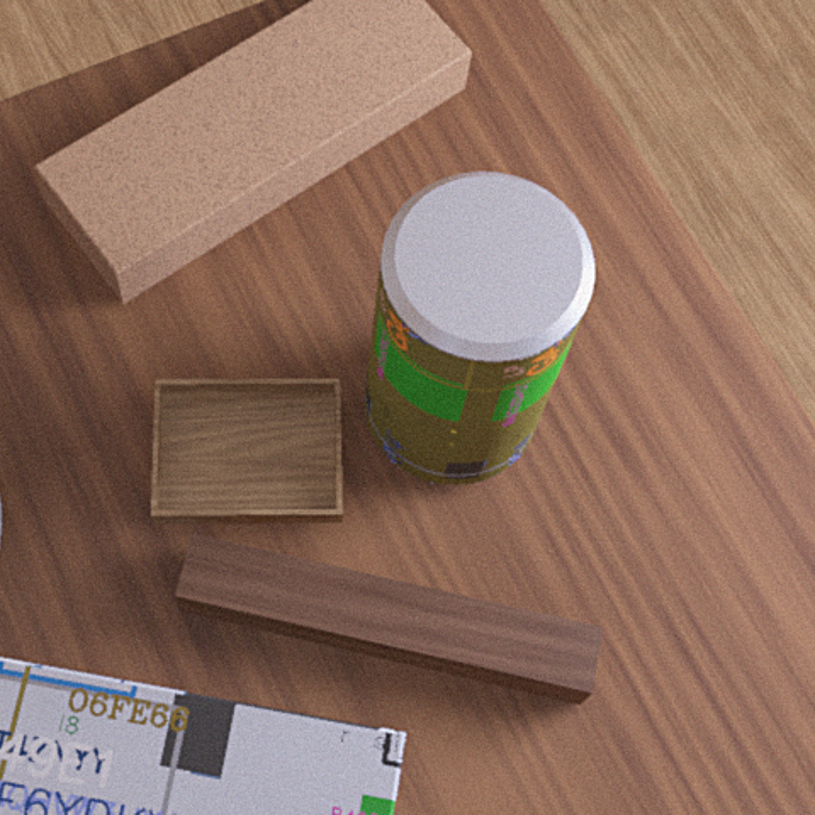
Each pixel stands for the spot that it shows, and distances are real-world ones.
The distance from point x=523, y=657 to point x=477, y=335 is 128 millimeters.
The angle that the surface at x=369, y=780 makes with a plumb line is 90 degrees.
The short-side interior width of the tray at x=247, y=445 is 50 millimeters.
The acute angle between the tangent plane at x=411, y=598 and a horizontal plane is 0 degrees.
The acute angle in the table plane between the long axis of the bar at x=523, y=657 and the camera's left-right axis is 12 degrees.
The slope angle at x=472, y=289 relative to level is 0 degrees.
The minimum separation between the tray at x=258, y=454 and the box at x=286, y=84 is 39 millimeters.
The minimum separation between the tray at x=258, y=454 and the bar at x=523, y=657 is 10 millimeters.
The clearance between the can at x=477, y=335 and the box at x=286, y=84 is 77 millimeters.
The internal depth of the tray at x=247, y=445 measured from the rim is 8 millimeters.
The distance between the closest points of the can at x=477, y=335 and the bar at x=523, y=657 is 45 millimeters.
